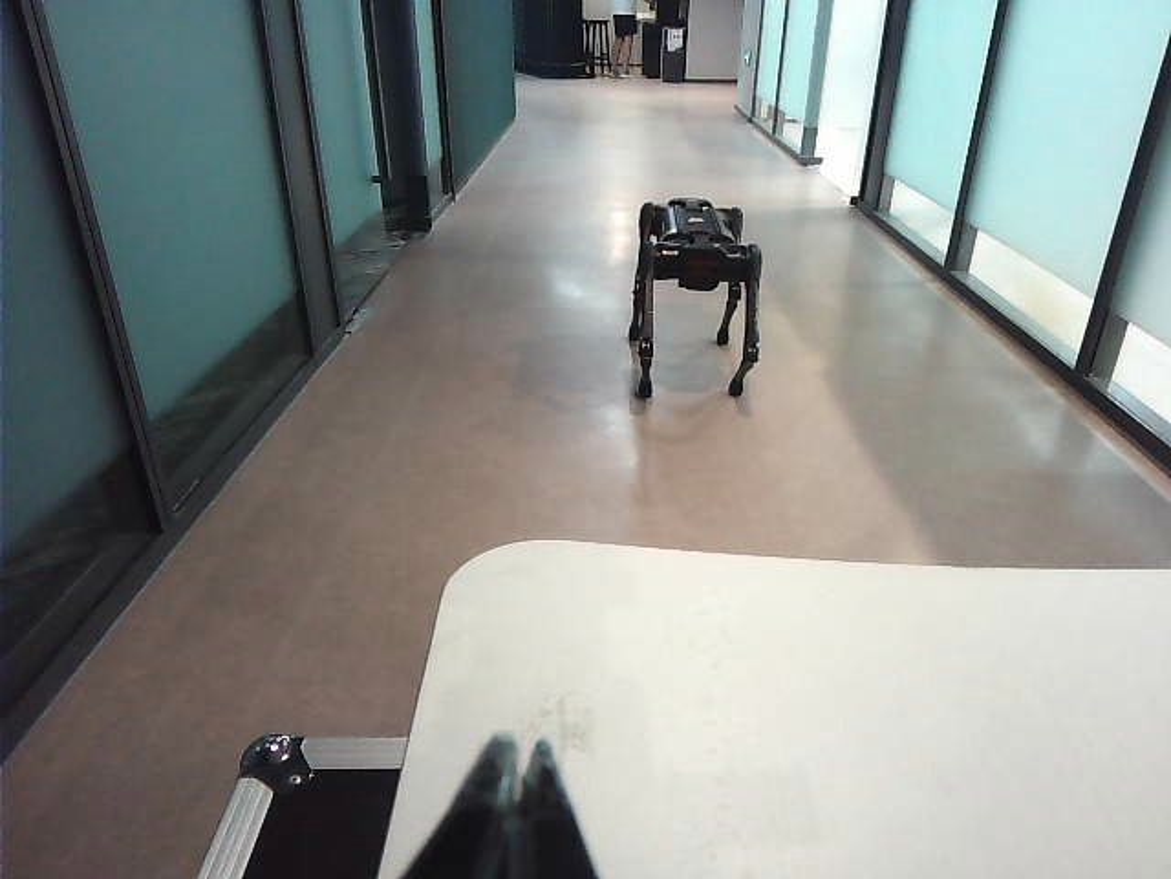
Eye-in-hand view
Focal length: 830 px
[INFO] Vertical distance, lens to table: 24.5 cm.
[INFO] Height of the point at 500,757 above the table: 0.0 cm.
